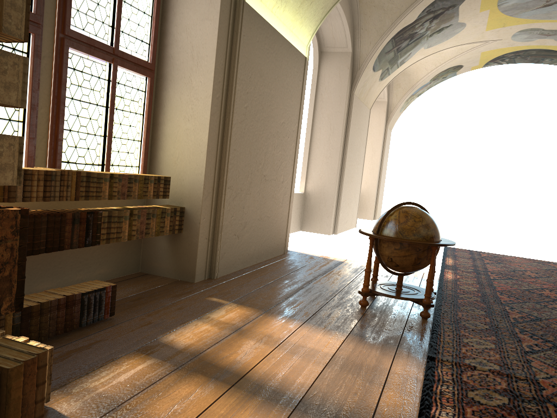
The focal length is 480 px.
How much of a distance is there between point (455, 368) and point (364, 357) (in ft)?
2.73

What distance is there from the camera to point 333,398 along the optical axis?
364 centimetres

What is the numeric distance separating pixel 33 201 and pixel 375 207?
61.2ft

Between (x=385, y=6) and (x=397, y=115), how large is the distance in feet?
32.1

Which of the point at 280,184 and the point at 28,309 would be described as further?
the point at 280,184

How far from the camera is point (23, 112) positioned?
4.77 metres

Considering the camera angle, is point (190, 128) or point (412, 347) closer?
point (412, 347)

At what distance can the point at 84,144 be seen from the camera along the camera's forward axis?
18.4 feet

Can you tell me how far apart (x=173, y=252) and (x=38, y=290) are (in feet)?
6.32

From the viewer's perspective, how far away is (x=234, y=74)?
267 inches

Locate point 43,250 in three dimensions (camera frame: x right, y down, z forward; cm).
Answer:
(-216, 29, 443)

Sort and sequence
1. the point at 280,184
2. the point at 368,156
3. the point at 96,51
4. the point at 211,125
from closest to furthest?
the point at 96,51 → the point at 211,125 → the point at 280,184 → the point at 368,156

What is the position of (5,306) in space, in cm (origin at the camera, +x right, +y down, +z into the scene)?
(-149, 48, 263)

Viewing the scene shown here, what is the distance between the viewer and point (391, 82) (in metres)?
20.5

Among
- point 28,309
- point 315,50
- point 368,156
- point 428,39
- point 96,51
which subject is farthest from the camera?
point 368,156

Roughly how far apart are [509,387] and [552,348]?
1638 millimetres

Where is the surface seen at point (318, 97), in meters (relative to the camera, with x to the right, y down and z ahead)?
(1.16, -3.51, 14.00)

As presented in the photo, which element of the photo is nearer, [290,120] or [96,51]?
[96,51]

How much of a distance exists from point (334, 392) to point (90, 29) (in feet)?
15.2

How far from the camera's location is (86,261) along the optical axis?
19.4 feet

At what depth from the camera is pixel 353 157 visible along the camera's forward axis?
50.4ft

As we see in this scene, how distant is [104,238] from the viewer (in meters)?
5.19

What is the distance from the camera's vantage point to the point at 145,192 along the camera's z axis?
578 cm
